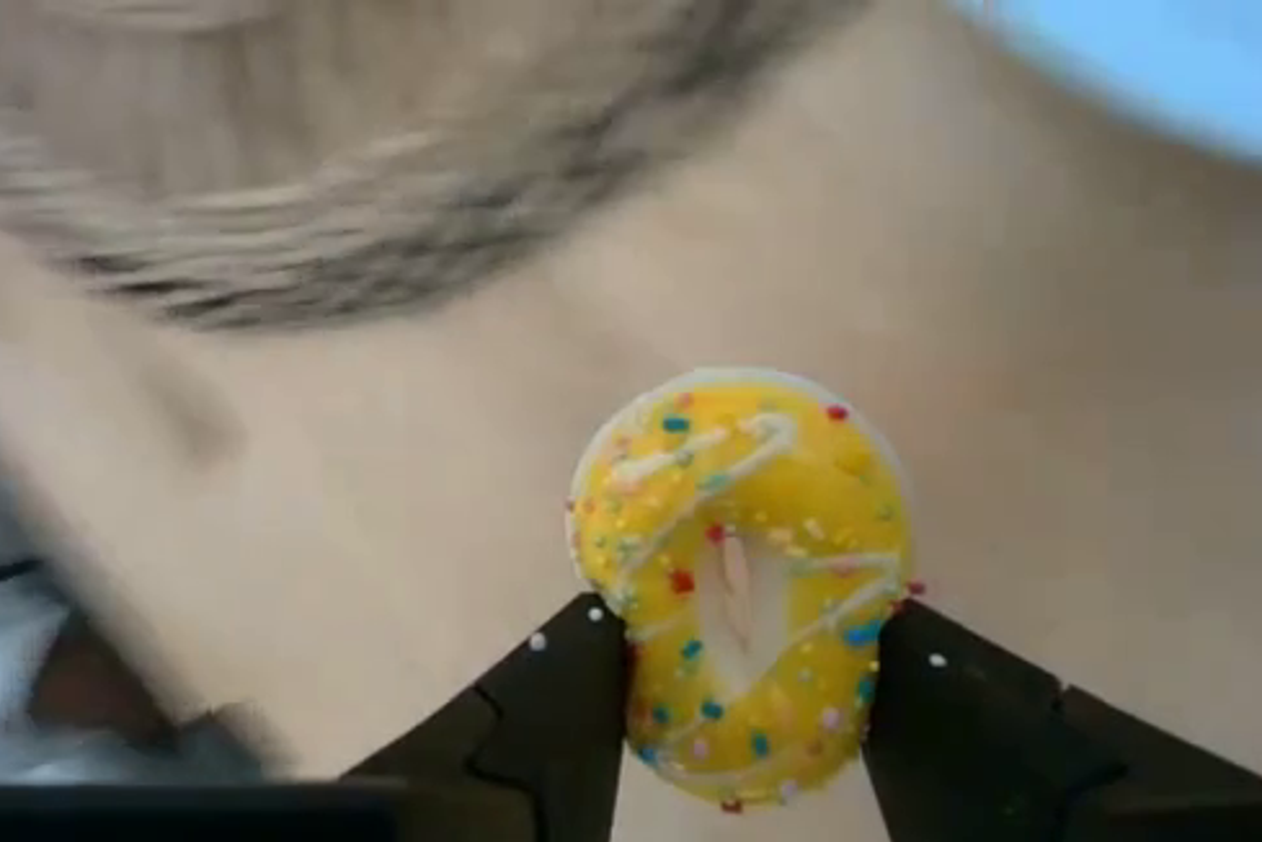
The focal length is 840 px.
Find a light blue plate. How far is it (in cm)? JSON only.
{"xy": [1178, 60], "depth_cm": 9.6}
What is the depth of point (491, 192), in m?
0.152
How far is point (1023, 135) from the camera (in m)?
0.109
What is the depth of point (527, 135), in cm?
14.5
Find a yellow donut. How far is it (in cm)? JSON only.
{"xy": [736, 507], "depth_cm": 8.5}
